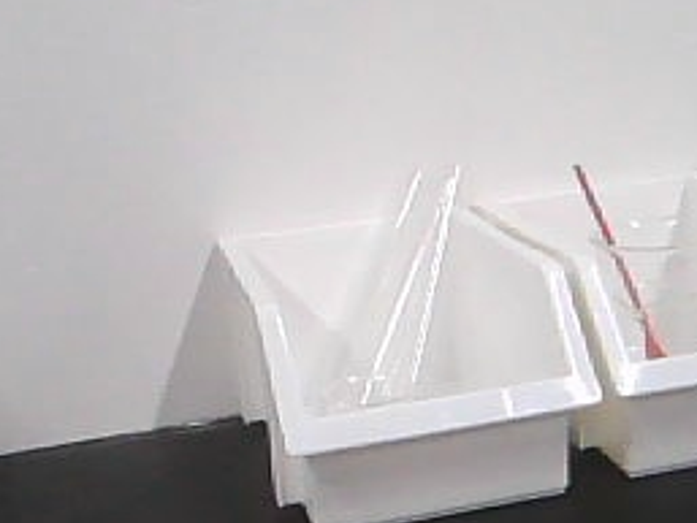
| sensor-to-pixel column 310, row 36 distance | 79.3 centimeters. |
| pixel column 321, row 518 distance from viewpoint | 62.7 centimeters. |
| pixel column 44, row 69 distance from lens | 76.7 centimeters. |
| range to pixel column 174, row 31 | 77.7 centimeters. |
